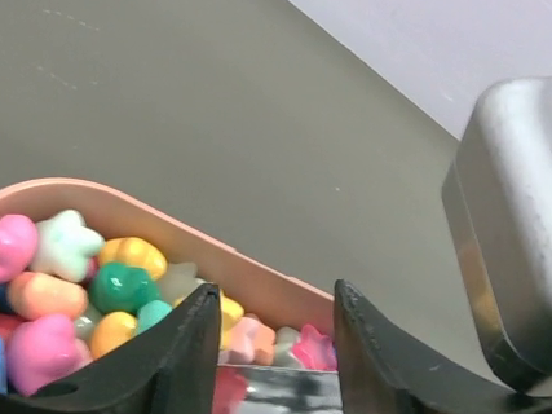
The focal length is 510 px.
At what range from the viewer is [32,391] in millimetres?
134

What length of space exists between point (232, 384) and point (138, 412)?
0.114 metres

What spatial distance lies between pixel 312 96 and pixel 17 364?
289 mm

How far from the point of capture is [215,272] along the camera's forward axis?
193 mm

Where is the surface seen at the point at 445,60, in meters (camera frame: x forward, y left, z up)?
(0.512, -0.170, 0.147)

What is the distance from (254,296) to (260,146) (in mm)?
126

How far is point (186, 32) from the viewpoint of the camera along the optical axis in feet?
1.076

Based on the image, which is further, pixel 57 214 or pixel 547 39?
pixel 547 39

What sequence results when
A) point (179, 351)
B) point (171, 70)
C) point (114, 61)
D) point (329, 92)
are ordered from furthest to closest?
point (329, 92) → point (171, 70) → point (114, 61) → point (179, 351)

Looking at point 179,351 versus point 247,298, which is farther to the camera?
point 247,298

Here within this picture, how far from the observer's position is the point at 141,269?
170 millimetres

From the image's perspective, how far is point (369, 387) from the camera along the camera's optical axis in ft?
0.269

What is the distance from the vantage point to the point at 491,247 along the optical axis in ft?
0.229

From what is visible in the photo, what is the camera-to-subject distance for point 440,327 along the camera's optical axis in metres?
0.310

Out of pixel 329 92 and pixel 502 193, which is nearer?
pixel 502 193

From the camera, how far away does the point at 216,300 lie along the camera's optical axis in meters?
0.129

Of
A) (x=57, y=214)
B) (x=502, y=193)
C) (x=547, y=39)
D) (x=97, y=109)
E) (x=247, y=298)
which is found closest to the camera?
(x=502, y=193)

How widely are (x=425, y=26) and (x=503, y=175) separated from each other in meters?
0.476

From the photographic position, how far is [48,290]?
149 mm

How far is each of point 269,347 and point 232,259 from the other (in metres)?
0.039

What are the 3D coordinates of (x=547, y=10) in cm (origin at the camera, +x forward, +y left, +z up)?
(46.6, -24.8, 17.9)

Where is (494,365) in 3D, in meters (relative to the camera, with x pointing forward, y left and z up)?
(0.071, -0.031, -0.023)

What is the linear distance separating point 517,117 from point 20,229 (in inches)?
5.40
